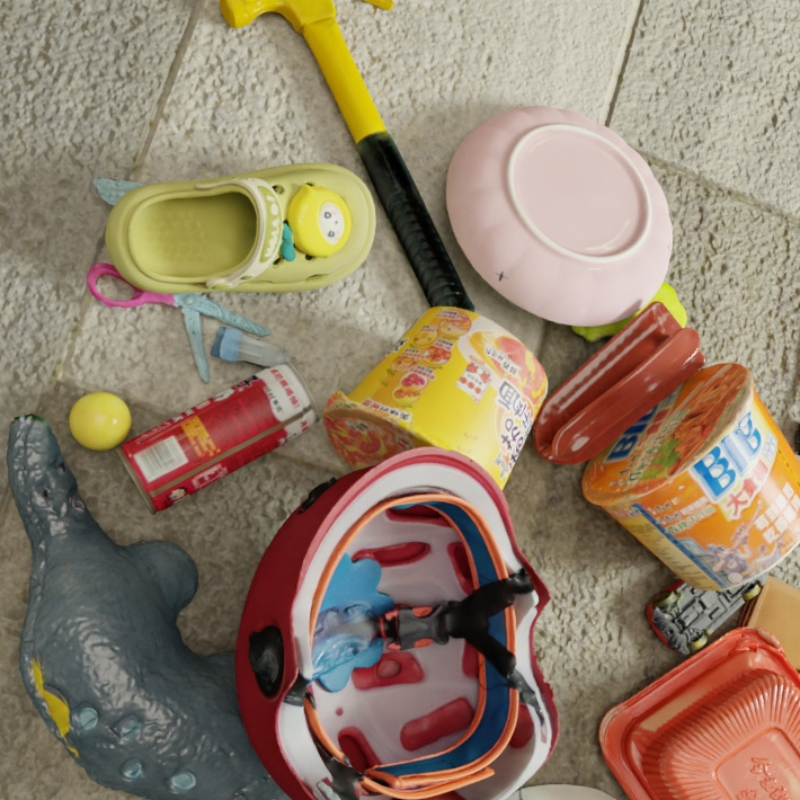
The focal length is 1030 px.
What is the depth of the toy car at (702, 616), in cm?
81.5
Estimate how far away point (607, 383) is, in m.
0.749
